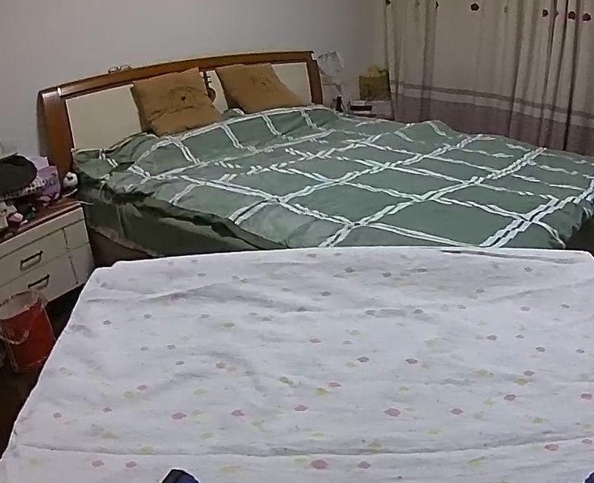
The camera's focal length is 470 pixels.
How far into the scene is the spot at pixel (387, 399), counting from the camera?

around 34.2 cm

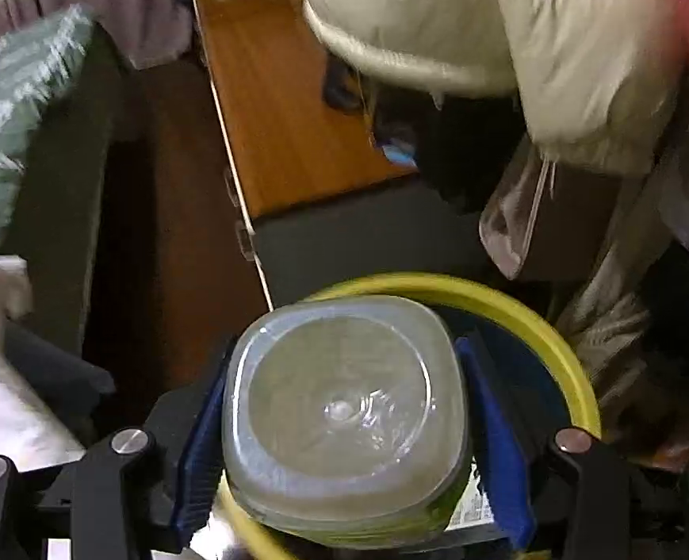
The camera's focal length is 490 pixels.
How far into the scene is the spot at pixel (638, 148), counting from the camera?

around 27.1 cm

